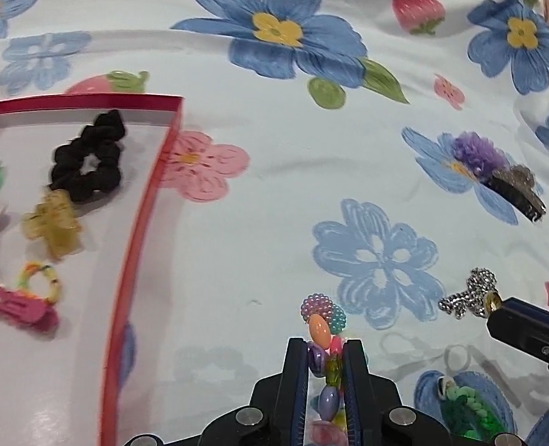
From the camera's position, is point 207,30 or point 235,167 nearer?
point 235,167

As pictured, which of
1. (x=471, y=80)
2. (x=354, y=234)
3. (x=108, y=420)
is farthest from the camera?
(x=471, y=80)

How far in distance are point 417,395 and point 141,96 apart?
0.304 metres

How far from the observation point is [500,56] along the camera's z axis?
1.790 ft

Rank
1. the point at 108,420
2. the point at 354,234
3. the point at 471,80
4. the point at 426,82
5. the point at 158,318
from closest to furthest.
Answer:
the point at 108,420 → the point at 158,318 → the point at 354,234 → the point at 426,82 → the point at 471,80

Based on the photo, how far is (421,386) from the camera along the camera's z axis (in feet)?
0.579

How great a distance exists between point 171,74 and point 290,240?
0.226 meters

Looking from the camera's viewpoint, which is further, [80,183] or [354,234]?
[354,234]

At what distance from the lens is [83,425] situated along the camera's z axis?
131 millimetres

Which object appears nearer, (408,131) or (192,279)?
(192,279)

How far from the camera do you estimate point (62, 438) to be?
0.403ft

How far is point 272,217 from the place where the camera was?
0.246 meters

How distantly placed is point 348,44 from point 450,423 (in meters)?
0.510

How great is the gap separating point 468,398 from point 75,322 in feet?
0.766

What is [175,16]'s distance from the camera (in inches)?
15.42

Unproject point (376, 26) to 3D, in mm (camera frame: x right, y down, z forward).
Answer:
(163, -350, 519)

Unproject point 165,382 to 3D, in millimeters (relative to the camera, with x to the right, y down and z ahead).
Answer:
(-57, 77, 154)

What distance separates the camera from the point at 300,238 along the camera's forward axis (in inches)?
9.45

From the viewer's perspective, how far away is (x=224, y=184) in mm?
256

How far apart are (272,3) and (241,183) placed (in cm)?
36.1

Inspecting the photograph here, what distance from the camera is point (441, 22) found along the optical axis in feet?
1.734

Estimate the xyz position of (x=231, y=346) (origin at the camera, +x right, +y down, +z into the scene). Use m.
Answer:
(-0.024, 0.065, 0.177)

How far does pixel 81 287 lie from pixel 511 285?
34.6 cm
